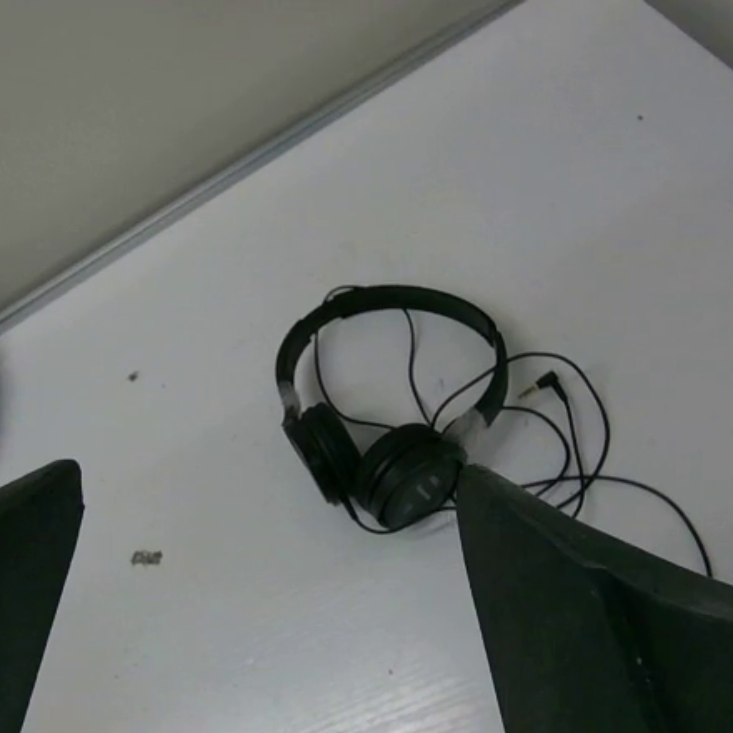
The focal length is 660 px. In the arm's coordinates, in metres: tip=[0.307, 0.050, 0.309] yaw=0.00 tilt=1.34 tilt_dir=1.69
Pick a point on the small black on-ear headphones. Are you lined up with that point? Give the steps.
Small black on-ear headphones: pixel (403, 478)
Where the gripper would land if lowered straight down: (498, 621)
Gap right in the picture ~ -0.035 m
Gap up in the picture ~ 0.075 m
Picture right, in the arm's axes = (cos(yaw), sin(yaw)) = (cos(0.00), sin(0.00)) = (1.000, 0.000)
Picture up, in the arm's axes = (-sin(yaw), cos(yaw)) = (0.000, 1.000)
Move = gap right * picture right + gap up * picture up = -0.035 * (1.000, 0.000) + 0.075 * (0.000, 1.000) = (-0.035, 0.075) m
Goal = tip + move = (0.307, 0.050) + (-0.035, 0.075) = (0.272, 0.125) m
Length of the move = sqrt((-0.035)**2 + 0.075**2) = 0.083 m
Lined up (within 0.02 m)? 0.083 >= 0.02, so no
